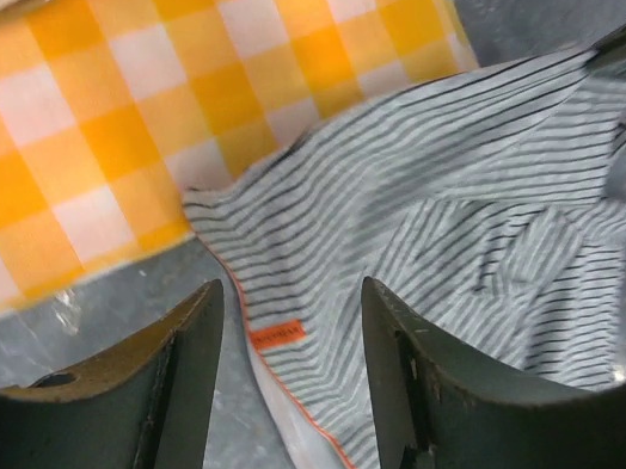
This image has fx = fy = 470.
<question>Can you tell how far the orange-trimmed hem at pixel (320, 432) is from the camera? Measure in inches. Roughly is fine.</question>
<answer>Around 10 inches</answer>
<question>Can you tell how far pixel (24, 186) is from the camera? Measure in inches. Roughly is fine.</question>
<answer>Around 7 inches</answer>
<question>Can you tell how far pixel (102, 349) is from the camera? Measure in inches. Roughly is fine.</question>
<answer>Around 8 inches</answer>
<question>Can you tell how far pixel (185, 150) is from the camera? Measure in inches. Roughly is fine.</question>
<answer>Around 8 inches</answer>
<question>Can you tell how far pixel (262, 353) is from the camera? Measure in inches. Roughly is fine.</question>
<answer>Around 9 inches</answer>
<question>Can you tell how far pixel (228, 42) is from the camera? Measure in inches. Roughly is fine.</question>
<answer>Around 8 inches</answer>
